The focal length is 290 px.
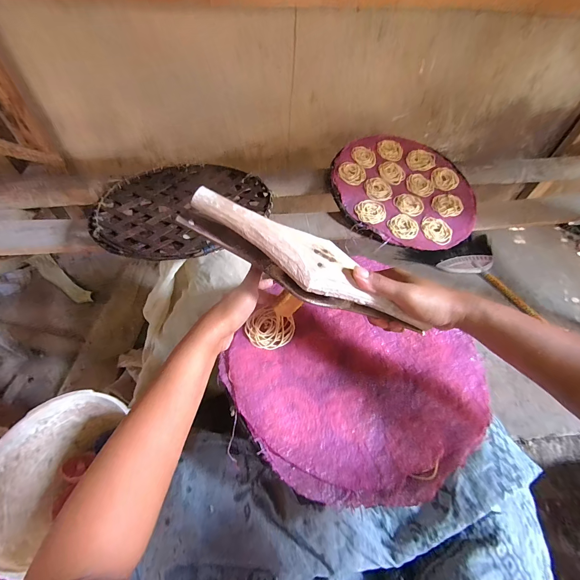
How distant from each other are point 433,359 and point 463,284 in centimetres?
76.3

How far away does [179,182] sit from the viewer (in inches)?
25.69

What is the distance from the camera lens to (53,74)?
746 mm

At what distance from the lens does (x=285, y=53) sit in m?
0.762

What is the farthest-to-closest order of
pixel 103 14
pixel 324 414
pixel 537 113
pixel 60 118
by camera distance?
pixel 537 113
pixel 60 118
pixel 103 14
pixel 324 414

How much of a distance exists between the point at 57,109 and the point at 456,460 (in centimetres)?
120.4

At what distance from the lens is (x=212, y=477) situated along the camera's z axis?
0.386 meters

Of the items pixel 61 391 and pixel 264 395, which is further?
pixel 61 391

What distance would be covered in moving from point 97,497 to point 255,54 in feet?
3.092

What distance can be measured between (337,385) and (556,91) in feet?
3.772

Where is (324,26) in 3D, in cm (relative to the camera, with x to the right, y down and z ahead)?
(8.6, -65.9, 72.6)

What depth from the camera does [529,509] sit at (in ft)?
1.278

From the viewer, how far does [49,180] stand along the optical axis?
25.50 inches

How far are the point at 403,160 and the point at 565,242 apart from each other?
37.51 inches

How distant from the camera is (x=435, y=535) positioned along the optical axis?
0.375 metres

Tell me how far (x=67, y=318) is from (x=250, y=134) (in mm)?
814

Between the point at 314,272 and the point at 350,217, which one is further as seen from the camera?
the point at 350,217

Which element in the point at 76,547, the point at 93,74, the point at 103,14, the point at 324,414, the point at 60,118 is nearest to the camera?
the point at 76,547

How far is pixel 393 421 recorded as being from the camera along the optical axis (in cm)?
36.3

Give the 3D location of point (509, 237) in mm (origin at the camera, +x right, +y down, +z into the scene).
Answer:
(891, -212, 1174)

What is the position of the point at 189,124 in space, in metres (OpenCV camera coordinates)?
(-0.311, -0.511, 0.893)

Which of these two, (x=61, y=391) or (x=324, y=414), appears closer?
(x=324, y=414)

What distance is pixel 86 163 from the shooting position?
0.946 m
